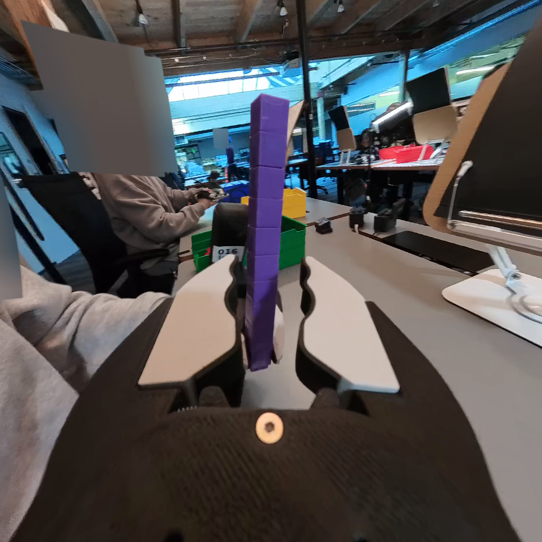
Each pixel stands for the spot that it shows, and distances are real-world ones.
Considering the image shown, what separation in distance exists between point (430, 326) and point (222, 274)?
0.377 metres

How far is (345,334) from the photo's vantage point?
3.11 inches

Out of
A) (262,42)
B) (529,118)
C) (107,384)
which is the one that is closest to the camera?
(107,384)

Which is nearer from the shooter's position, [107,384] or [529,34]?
[107,384]

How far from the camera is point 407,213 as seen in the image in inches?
91.91

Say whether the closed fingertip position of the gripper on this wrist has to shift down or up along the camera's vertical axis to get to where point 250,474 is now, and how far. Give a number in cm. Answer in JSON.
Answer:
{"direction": "down", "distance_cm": 4.6}

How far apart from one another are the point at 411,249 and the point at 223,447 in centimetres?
65.7

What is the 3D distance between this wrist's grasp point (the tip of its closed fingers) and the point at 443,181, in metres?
0.383

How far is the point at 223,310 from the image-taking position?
8.8 cm

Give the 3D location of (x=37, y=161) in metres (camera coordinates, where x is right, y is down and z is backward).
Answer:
(-3.990, -1.869, -3.885)

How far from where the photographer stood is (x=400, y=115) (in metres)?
1.900

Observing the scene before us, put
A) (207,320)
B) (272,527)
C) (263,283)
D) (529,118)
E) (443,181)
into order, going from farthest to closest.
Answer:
1. (443,181)
2. (529,118)
3. (263,283)
4. (207,320)
5. (272,527)

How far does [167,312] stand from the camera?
86 millimetres

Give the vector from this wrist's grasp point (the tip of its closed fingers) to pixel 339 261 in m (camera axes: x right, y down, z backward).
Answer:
(0.179, -0.018, -0.449)

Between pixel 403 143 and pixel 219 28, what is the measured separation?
15.725 feet

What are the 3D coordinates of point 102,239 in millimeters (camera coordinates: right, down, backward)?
(-789, -146, -1067)

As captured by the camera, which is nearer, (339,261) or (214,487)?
(214,487)

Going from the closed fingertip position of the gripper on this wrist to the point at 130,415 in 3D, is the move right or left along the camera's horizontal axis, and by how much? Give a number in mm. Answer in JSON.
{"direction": "left", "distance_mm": 34}

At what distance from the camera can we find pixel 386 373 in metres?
0.067

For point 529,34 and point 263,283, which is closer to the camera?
point 263,283

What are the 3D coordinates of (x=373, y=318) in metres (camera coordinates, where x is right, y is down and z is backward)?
(0.039, 0.018, -0.086)

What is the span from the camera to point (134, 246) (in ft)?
3.485

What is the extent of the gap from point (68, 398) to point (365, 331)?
36.8 centimetres

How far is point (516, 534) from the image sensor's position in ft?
0.134

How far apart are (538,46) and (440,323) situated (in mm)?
378

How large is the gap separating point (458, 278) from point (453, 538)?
535mm

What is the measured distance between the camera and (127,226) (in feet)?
3.385
